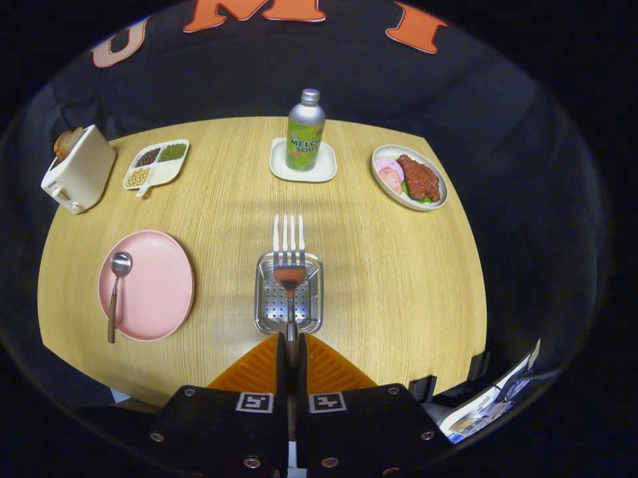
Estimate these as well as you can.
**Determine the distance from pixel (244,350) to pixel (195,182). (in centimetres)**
36.5 centimetres

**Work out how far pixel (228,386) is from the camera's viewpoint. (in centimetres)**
6.7 centimetres

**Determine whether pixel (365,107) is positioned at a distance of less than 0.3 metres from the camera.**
no

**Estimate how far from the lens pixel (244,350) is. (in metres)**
0.267 metres

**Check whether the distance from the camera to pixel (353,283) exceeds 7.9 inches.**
yes

